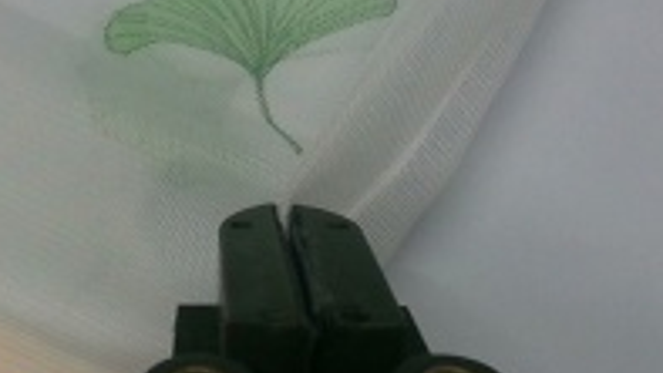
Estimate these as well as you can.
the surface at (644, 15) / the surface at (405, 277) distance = 9 centimeters
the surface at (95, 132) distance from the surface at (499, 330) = 8 centimeters
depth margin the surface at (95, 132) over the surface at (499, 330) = 3 centimeters
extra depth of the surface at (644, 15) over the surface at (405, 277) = 4 centimeters
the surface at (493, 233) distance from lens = 13 centimeters
